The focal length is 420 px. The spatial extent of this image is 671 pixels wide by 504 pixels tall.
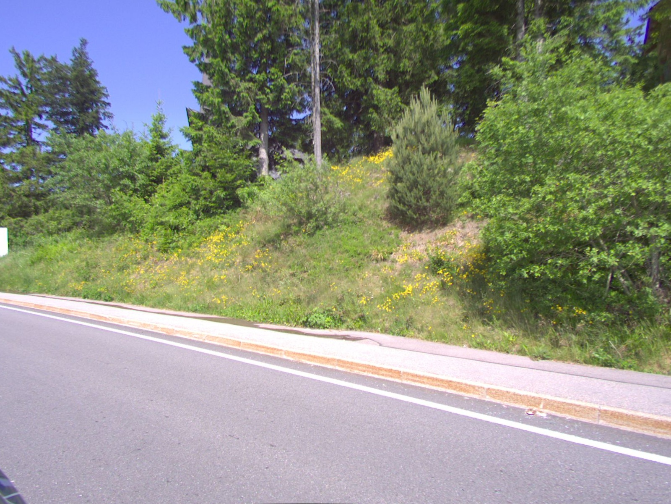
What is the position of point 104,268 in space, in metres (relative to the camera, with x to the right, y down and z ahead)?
(-9.83, 0.69, 17.21)

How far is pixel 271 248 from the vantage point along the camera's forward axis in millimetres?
13095

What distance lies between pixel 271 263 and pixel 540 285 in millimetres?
7608

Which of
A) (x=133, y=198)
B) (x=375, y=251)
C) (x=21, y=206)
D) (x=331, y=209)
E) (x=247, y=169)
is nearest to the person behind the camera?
(x=375, y=251)

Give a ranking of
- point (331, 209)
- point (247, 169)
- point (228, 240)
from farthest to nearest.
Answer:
point (247, 169), point (228, 240), point (331, 209)

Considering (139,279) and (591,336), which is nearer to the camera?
(591,336)

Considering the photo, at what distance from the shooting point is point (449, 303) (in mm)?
8846

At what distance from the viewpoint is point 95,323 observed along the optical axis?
985cm

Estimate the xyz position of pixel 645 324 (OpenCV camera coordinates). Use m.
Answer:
(4.85, 1.10, 6.90)

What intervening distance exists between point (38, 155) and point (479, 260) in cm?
4746

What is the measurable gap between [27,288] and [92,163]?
263 inches

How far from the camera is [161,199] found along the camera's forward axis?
59.9ft

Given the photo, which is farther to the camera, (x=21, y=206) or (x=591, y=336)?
(x=21, y=206)

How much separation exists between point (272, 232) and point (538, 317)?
8.82 m

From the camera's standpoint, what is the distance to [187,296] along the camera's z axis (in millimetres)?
12530

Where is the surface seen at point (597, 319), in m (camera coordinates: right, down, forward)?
(4.26, 1.07, 7.11)

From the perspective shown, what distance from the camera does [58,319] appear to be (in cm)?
1044

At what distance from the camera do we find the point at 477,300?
852 cm

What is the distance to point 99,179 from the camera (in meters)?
21.0

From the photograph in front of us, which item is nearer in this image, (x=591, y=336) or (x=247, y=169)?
(x=591, y=336)

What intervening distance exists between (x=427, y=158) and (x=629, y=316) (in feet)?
20.8

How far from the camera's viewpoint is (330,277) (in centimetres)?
1101

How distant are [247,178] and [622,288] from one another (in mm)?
13782
